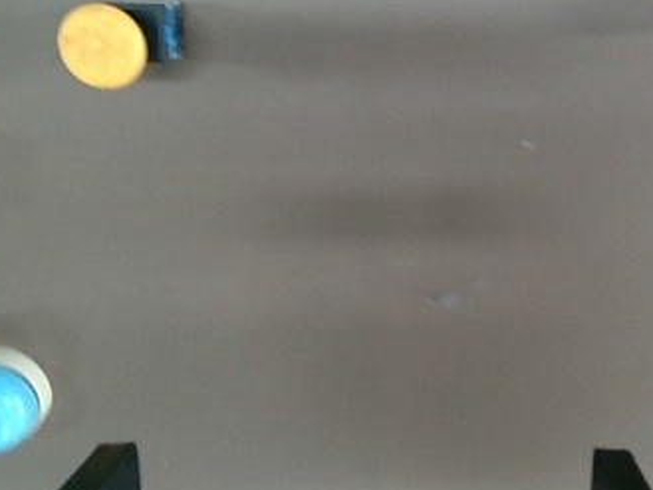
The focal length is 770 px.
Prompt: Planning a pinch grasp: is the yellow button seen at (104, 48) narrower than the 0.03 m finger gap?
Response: Nope

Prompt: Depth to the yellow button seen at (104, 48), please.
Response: 0.354 m

